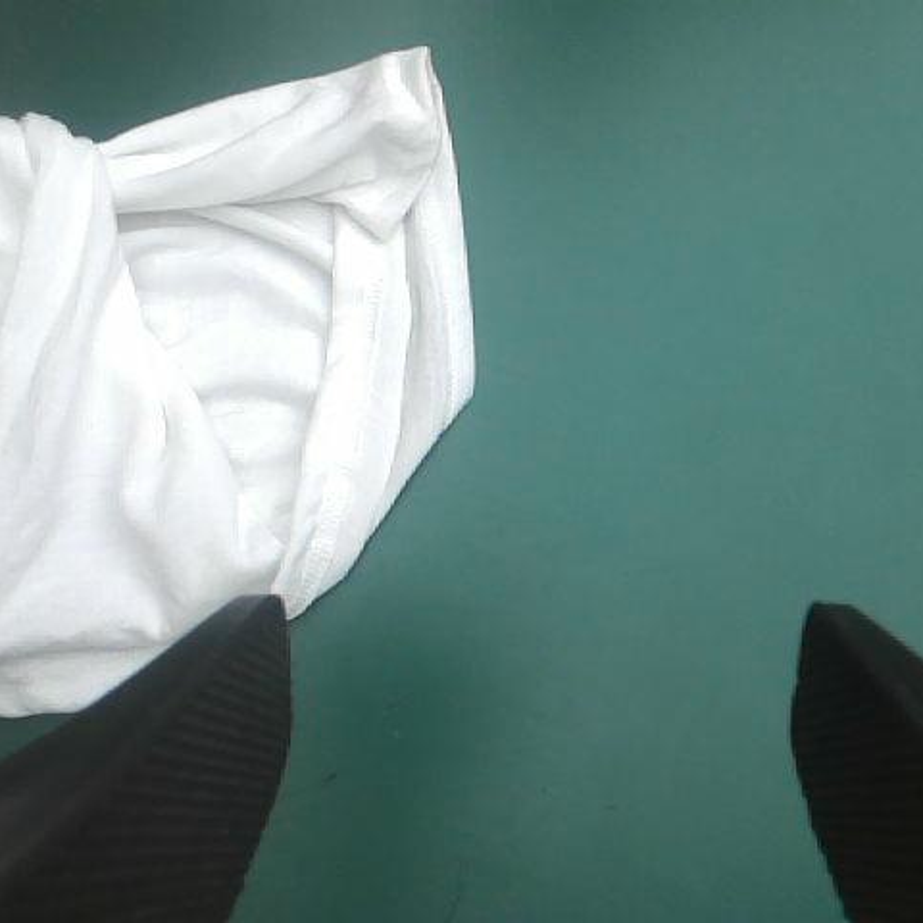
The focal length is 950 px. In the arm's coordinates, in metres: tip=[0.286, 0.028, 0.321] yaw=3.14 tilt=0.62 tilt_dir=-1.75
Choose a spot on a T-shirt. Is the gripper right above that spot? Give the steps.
T-shirt: pixel (154, 425)
Where the gripper would land: (452, 657)
Offset right in the image ≈ -0.111 m
Offset up in the image ≈ 0.081 m
Image right, in the arm's axes = (cos(yaw), sin(yaw)) = (cos(3.14), sin(3.14)) = (-1.000, 0.002)
Image up, in the arm's axes = (-sin(yaw), cos(yaw)) = (-0.002, -1.000)
Move = offset right × image right + offset up × image up = -0.111 × (-1.000, 0.002) + 0.081 × (-0.002, -1.000) = (0.111, -0.081) m
Target = tip + move = (0.286, 0.028) + (0.111, -0.081) = (0.397, -0.053) m
Length of the move = √(0.111² + (-0.081)²) = 0.137 m
Lined up (within 0.02 m)? 0.137 ≥ 0.02, so no
